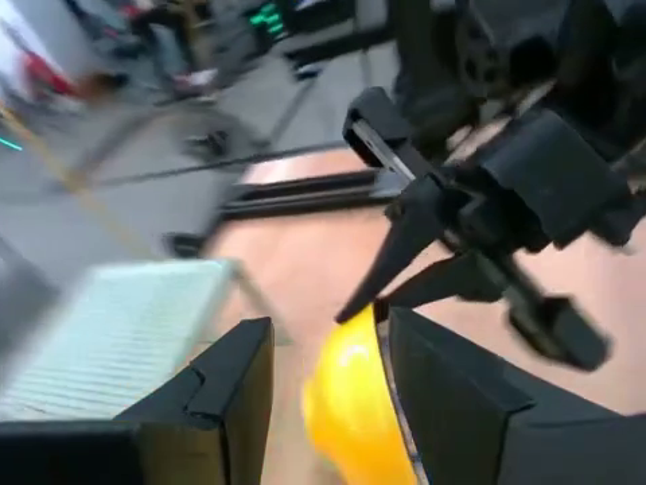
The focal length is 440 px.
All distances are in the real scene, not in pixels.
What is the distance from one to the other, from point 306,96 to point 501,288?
11.454 feet

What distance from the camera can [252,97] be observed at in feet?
12.984

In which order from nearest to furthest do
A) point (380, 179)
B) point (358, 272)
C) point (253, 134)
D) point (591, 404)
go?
1. point (591, 404)
2. point (358, 272)
3. point (380, 179)
4. point (253, 134)

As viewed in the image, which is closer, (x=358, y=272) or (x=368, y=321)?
(x=368, y=321)

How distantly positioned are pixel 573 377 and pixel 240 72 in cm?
478.4

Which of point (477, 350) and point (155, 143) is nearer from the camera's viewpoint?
point (477, 350)

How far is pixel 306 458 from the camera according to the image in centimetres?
40.0

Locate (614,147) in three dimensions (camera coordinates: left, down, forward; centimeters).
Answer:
(-14.5, -4.7, 22.9)

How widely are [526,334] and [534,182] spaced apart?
0.111m

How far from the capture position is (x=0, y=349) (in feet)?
7.494

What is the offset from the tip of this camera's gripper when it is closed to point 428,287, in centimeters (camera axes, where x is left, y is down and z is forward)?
(-5.5, 0.4, 12.6)

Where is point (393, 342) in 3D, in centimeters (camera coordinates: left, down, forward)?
(-1.6, 2.3, 10.3)

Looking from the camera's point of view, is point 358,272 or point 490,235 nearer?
point 490,235

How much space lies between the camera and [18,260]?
3.078 m

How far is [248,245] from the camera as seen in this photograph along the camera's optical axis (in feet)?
2.296

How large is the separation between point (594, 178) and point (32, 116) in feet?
19.720

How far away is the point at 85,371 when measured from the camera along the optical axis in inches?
15.05

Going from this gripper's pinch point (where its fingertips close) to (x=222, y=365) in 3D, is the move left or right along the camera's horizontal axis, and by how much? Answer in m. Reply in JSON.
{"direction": "left", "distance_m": 0.018}

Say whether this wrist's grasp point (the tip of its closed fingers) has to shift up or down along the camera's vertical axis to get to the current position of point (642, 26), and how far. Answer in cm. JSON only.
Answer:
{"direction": "up", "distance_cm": 10.7}

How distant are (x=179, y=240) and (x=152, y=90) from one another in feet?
16.491

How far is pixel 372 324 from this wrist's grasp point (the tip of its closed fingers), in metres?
0.129

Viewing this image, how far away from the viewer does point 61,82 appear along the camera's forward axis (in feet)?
15.848

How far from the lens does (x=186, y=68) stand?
4.457 m

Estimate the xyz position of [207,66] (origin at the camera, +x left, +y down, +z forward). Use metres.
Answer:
(1.213, -1.846, 4.497)

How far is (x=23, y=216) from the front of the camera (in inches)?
149.35

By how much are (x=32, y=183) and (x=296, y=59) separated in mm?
4326

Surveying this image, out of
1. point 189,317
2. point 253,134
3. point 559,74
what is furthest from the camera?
point 253,134
